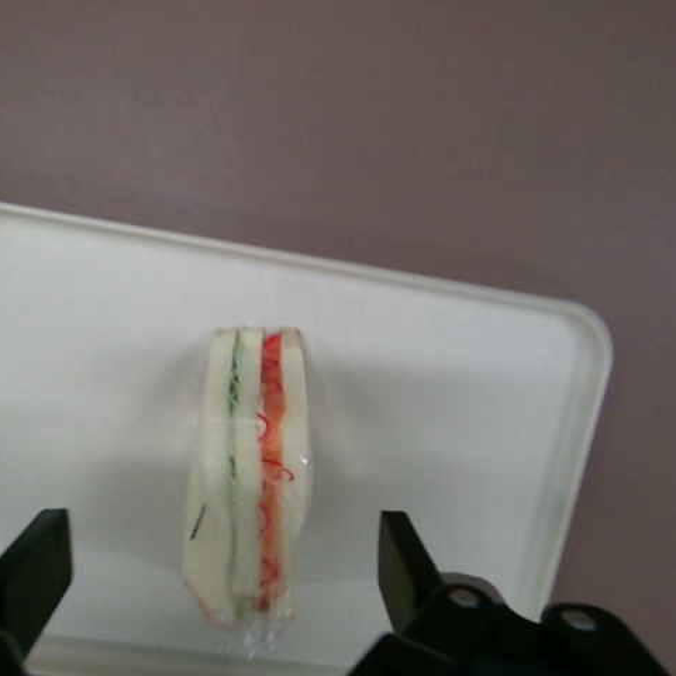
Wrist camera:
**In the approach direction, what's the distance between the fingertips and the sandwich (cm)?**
6.7

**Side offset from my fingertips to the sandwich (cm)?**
right: 0.3

